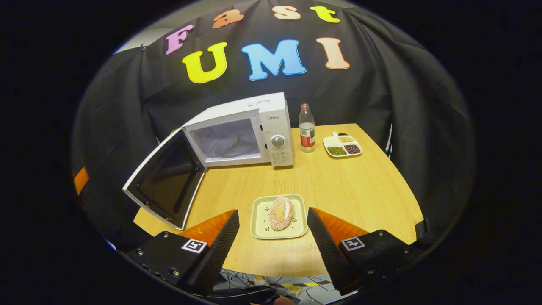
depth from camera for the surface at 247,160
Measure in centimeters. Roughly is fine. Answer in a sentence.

The z-distance from the camera to the surface at 247,160 is 53 cm.

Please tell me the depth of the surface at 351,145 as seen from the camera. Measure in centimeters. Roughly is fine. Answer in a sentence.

The camera sees the surface at 351,145 at a depth of 50 cm.

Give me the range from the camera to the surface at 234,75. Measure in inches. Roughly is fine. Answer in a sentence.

The surface at 234,75 sits 25 in from the camera.

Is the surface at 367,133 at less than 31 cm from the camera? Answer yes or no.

No

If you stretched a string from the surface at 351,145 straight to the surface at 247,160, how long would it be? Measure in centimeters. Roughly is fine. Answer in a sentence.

The distance of the surface at 351,145 from the surface at 247,160 is about 44 cm.

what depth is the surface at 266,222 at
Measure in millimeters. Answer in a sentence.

From where the picture was taken, the surface at 266,222 is about 326 mm away.

